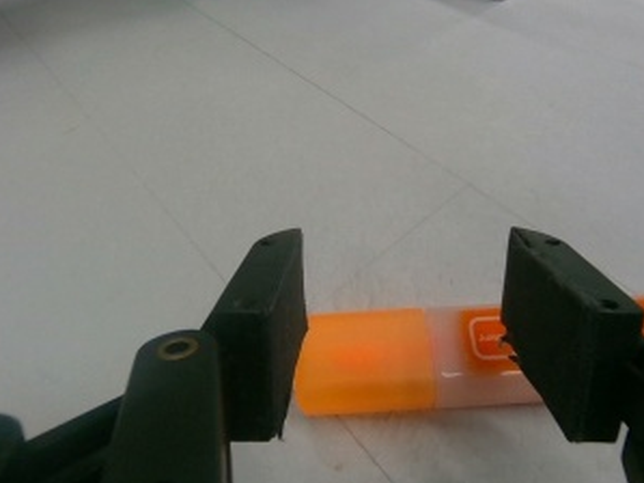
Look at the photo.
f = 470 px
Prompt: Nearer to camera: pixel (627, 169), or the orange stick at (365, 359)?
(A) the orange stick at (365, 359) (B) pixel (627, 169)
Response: (A) the orange stick at (365, 359)

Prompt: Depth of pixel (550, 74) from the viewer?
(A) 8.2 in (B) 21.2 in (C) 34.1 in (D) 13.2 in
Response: (A) 8.2 in

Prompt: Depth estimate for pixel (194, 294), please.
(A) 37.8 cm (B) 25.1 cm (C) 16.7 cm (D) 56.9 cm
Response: (C) 16.7 cm

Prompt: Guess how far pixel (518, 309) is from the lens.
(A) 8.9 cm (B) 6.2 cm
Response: (A) 8.9 cm

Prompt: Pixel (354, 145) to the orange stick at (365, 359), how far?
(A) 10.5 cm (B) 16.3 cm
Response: (A) 10.5 cm

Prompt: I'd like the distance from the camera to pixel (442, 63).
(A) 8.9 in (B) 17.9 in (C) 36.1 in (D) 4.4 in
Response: (A) 8.9 in

